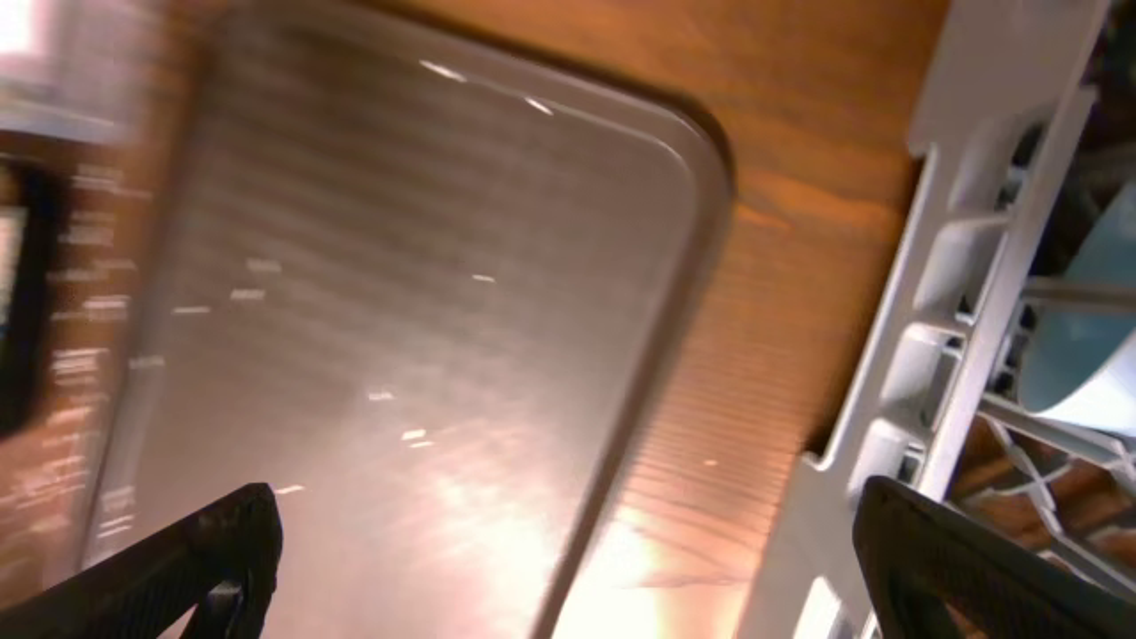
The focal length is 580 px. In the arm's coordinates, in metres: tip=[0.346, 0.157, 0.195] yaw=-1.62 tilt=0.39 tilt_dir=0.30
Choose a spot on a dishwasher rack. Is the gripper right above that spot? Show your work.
Dishwasher rack: at (1007, 98)
Where the gripper would land: (619, 357)
Offset right in the image ≈ 0.138 m
Offset up in the image ≈ 0.105 m
Image right, in the arm's axes = (cos(yaw), sin(yaw)) = (cos(-1.62), sin(-1.62)) = (-0.049, -0.999)
Image up, in the arm's axes = (-sin(yaw), cos(yaw)) = (0.999, -0.049)
Move = offset right × image right + offset up × image up = 0.138 × (-0.049, -0.999) + 0.105 × (0.999, -0.049) = (0.098, -0.143) m
Goal = tip + move = (0.346, 0.157) + (0.098, -0.143) = (0.444, 0.014) m
Length of the move = √(0.098² + (-0.143)²) = 0.173 m
Lined up (within 0.02 m)? 0.173 ≥ 0.02, so no
